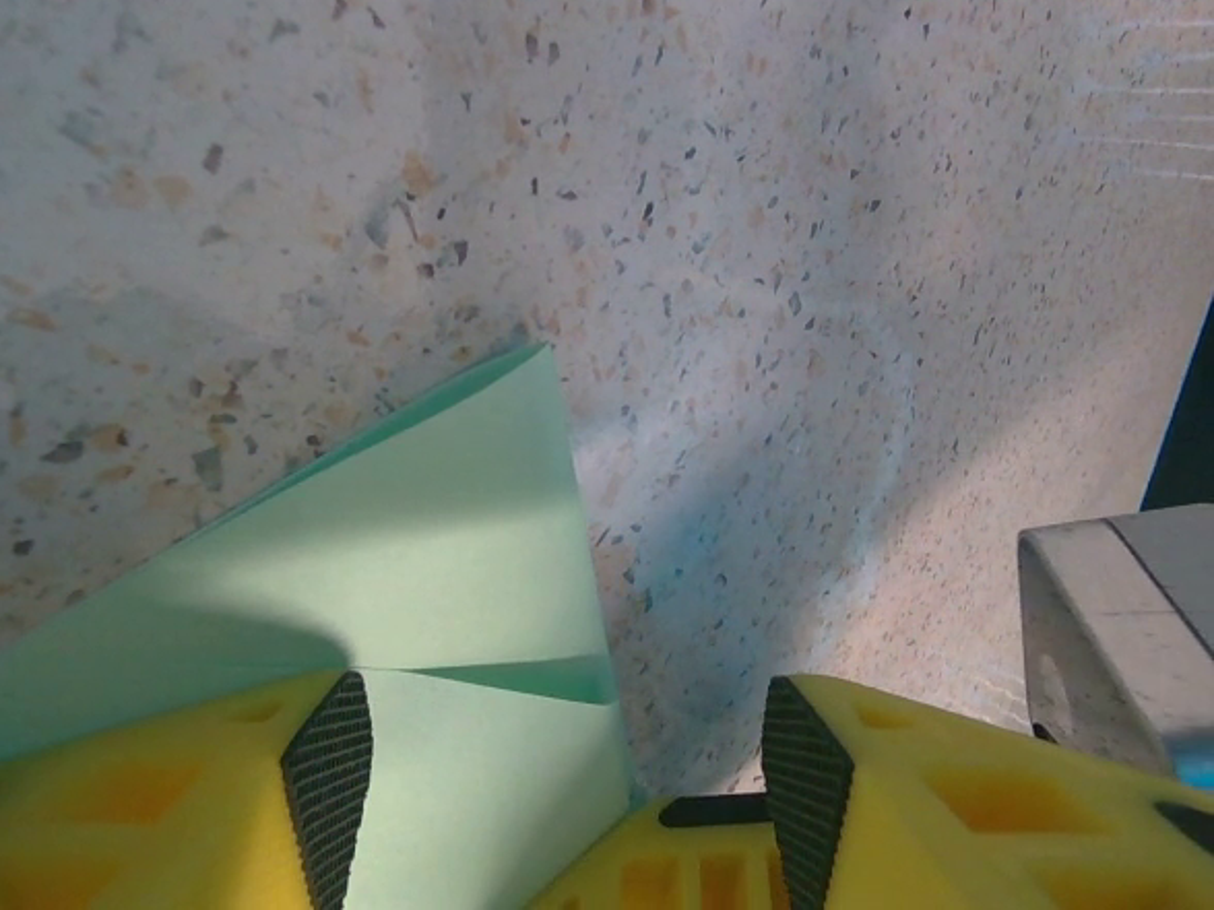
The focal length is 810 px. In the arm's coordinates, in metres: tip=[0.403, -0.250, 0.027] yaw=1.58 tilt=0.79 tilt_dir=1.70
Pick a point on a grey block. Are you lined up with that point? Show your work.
Grey block: pixel (1124, 624)
Going straight down, the gripper lands at: (465, 637)
Error right in the picture ≈ 0.041 m
Error up in the picture ≈ 0.014 m
Picture right, in the arm's axes = (cos(yaw), sin(yaw)) = (cos(1.58), sin(1.58)) = (-0.009, 1.000)
Picture up, in the arm's axes = (-sin(yaw), cos(yaw)) = (-1.000, -0.009)
Move = error right · picture right + error up · picture up = 0.041 · (-0.009, 1.000) + 0.014 · (-1.000, -0.009) = (-0.014, 0.041) m
Goal = tip + move = (0.403, -0.250) + (-0.014, 0.041) = (0.389, -0.209) m
Distance to move = √((-0.014)² + 0.041²) = 0.043 m
Lined up (within 0.02 m)? 0.043 ≥ 0.02, so no
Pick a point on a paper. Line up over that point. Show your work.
Paper: pixel (409, 560)
Going straight down, the gripper lands at: (465, 637)
Error right in the picture ≈ -0.008 m
Error up in the picture ≈ 0.016 m
Picture right, in the arm's axes = (cos(yaw), sin(yaw)) = (cos(1.58), sin(1.58)) = (-0.009, 1.000)
Picture up, in the arm's axes = (-sin(yaw), cos(yaw)) = (-1.000, -0.009)
Move = error right · picture right + error up · picture up = -0.008 · (-0.009, 1.000) + 0.016 · (-1.000, -0.009) = (-0.016, -0.008) m
Goal = tip + move = (0.403, -0.250) + (-0.016, -0.008) = (0.387, -0.258) m
Distance to move = √((-0.016)² + (-0.008)²) = 0.018 m
Lined up to begin with (within 0.02 m)? 0.018 < 0.02, so yes
